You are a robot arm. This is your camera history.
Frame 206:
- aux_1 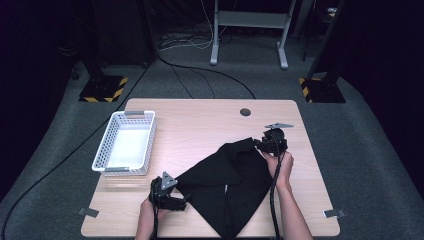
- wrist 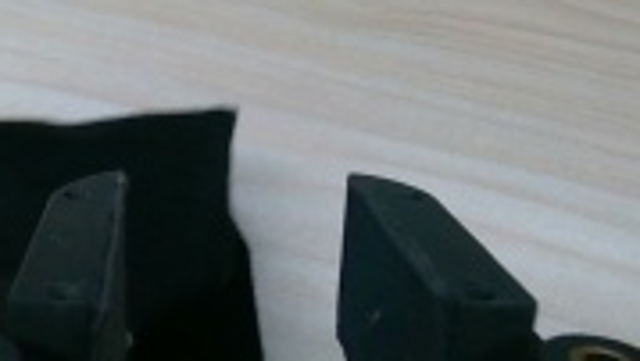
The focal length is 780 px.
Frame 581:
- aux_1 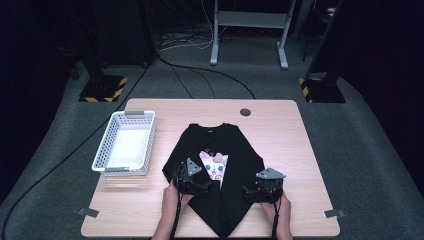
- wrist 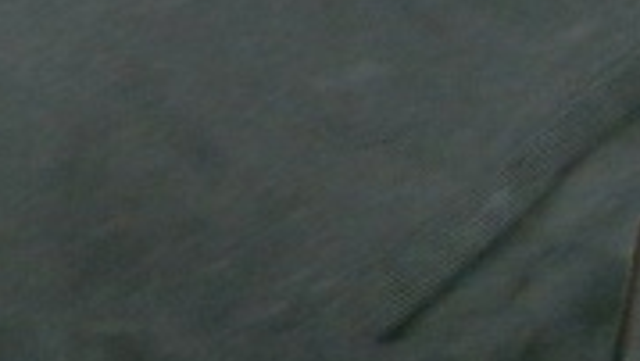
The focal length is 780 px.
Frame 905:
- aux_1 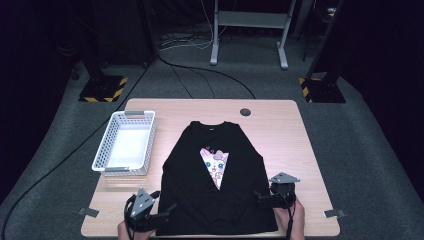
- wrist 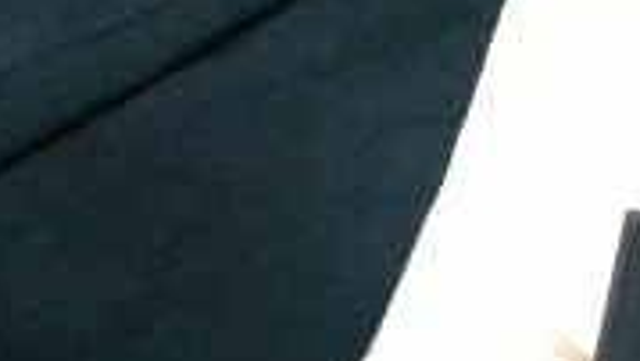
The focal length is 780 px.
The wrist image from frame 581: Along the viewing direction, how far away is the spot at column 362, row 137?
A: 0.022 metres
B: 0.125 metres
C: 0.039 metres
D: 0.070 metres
B: 0.125 metres
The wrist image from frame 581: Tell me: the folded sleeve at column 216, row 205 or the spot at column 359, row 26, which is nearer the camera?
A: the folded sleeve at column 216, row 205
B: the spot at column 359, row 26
A: the folded sleeve at column 216, row 205
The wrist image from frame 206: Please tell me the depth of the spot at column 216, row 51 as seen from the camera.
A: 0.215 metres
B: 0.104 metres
A: 0.215 metres
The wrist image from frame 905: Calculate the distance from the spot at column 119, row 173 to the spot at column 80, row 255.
0.013 metres
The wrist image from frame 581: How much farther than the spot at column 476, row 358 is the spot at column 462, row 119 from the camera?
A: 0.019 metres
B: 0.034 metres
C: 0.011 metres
B: 0.034 metres
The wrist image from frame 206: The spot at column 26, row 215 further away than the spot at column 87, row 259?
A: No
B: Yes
B: Yes
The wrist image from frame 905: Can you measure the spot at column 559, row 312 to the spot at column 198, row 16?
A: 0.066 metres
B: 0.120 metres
A: 0.066 metres
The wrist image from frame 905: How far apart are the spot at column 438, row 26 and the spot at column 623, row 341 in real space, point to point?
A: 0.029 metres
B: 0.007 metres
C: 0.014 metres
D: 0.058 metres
D: 0.058 metres
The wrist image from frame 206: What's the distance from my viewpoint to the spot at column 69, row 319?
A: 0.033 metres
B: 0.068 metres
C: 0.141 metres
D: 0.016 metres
B: 0.068 metres
